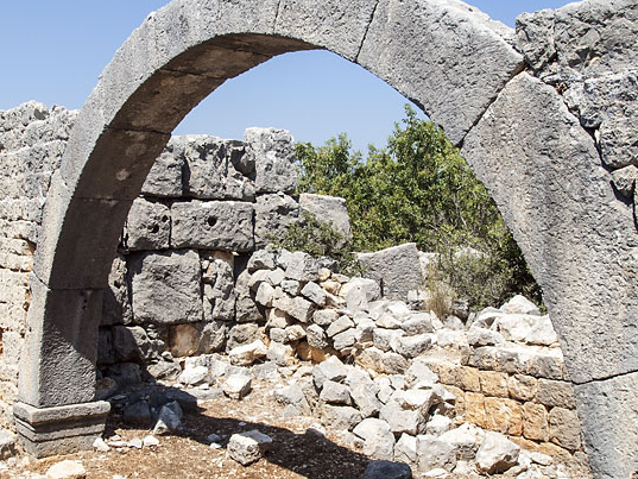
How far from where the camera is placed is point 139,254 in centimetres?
778

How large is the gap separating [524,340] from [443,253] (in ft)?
11.8

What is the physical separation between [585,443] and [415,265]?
20.7 ft

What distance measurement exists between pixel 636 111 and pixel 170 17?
293cm

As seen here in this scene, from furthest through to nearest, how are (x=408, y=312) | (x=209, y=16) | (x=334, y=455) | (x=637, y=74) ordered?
(x=408, y=312), (x=334, y=455), (x=209, y=16), (x=637, y=74)

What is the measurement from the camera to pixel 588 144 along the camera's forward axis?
2.84 m

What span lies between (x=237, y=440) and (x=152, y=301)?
2393mm

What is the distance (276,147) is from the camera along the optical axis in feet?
29.6

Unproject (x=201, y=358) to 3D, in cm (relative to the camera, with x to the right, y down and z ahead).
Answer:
(-125, 126, 813)

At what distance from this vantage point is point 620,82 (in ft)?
9.13

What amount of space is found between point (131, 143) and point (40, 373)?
6.55ft

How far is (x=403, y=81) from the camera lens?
3400 mm

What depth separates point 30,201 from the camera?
608cm

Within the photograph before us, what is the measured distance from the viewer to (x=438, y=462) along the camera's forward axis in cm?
564

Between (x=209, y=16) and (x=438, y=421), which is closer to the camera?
(x=209, y=16)

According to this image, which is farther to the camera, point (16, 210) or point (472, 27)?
point (16, 210)

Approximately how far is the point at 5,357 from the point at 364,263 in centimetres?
419

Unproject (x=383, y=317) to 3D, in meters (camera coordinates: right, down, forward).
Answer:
(0.63, 0.77, 7.62)

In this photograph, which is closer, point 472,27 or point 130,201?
point 472,27

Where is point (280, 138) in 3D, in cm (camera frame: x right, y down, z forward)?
(-44, -116, 904)

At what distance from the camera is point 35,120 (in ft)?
20.6

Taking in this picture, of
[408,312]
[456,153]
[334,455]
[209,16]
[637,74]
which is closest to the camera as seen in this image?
[637,74]

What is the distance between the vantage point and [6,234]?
652cm
